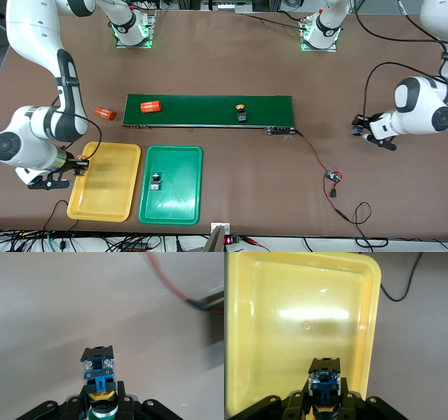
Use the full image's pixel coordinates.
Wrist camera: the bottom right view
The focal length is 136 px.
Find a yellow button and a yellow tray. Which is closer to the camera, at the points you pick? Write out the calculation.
Yellow button: pixel (325, 382), depth ≈ 11.8 cm
Yellow tray: pixel (245, 339), depth ≈ 25.6 cm
Depths: 11.8 < 25.6
Closer to the camera: yellow button
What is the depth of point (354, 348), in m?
0.288
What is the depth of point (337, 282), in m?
0.269
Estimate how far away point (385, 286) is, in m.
0.279
